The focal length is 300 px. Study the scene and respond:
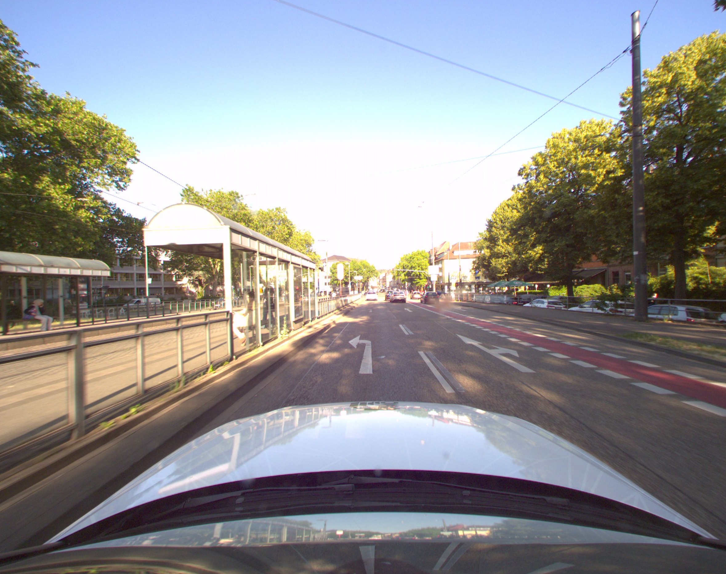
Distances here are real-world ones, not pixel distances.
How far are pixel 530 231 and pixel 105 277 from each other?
102 ft

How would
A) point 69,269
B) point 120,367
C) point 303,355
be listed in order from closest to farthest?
point 120,367, point 303,355, point 69,269

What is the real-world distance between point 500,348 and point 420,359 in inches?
99.6

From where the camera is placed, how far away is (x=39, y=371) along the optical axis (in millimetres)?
6727

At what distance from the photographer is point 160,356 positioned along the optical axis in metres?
6.27

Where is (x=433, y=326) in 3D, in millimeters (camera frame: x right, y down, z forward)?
(3031, 1653, 12714)

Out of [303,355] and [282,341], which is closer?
[303,355]

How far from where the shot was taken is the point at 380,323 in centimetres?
1439

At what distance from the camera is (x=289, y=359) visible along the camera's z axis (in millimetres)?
6842

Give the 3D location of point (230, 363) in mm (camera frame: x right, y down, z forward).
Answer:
(-2441, 1399, 5579)

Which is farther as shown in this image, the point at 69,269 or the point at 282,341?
the point at 69,269

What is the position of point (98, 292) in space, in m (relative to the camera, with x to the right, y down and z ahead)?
(-27.38, 0.55, 31.76)

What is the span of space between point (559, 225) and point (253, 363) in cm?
3156

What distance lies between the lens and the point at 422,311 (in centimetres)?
2153

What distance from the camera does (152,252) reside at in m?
34.8

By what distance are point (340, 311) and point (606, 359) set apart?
1622cm

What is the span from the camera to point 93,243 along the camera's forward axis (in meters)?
27.9

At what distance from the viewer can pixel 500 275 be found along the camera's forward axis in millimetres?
51539

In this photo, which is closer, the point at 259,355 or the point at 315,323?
the point at 259,355

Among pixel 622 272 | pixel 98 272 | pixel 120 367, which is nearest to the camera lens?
pixel 120 367

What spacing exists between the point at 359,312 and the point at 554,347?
49.9 ft

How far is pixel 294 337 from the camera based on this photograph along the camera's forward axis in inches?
363

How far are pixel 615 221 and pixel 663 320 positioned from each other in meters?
11.7
